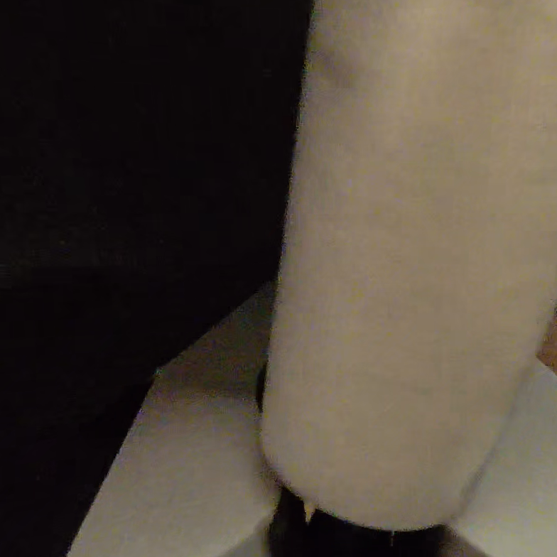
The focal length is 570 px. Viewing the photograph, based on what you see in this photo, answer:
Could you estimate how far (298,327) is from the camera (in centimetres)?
5.9

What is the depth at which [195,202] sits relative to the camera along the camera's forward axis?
8.5 centimetres

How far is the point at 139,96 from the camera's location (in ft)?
0.199

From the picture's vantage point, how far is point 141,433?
85mm

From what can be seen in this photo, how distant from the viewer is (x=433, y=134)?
0.045m

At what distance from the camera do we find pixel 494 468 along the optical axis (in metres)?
0.073
